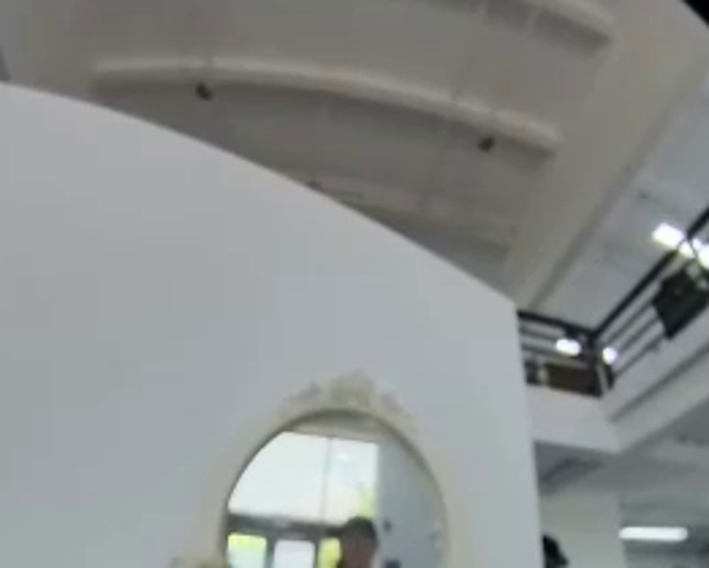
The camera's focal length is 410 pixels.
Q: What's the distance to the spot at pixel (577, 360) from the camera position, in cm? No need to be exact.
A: I'd estimate 340 centimetres.
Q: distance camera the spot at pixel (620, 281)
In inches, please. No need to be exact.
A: Estimated at 182 inches.
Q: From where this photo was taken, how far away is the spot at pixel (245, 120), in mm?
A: The camera is 4727 millimetres from the spot at pixel (245, 120).
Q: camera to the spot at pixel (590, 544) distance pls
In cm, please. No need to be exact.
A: Looks like 364 centimetres.
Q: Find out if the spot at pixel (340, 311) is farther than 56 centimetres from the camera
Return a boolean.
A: true
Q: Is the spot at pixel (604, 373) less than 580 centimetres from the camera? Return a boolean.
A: true
